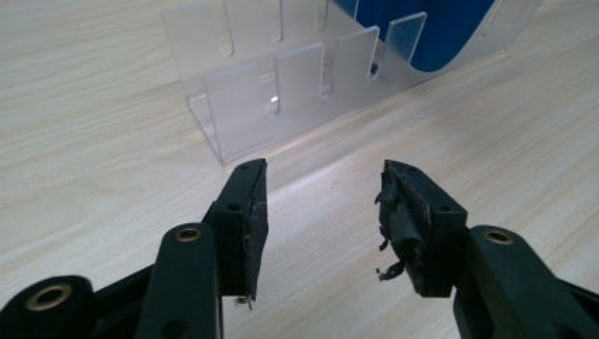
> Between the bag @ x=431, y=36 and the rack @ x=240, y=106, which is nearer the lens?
Of the rack @ x=240, y=106 and the bag @ x=431, y=36, the shallower in depth is the rack.
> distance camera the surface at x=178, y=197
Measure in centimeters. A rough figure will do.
The surface at x=178, y=197 is at a depth of 18 cm.
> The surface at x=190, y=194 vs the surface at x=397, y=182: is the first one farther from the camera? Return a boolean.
true
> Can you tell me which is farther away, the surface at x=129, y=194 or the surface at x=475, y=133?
Comparing the surface at x=475, y=133 and the surface at x=129, y=194, the more distant object is the surface at x=475, y=133.
